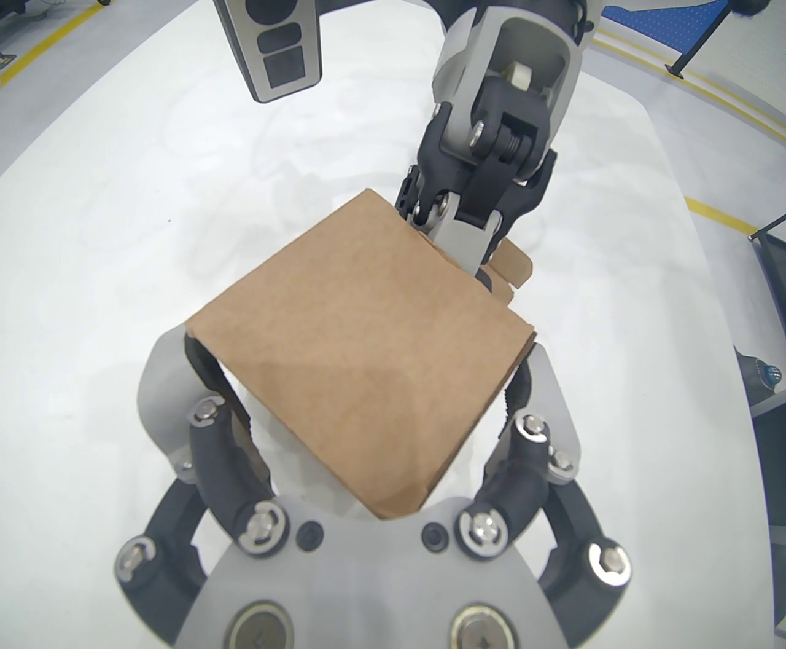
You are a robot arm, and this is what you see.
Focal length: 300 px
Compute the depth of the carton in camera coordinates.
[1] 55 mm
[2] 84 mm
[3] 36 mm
2
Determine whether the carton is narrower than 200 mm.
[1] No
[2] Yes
2
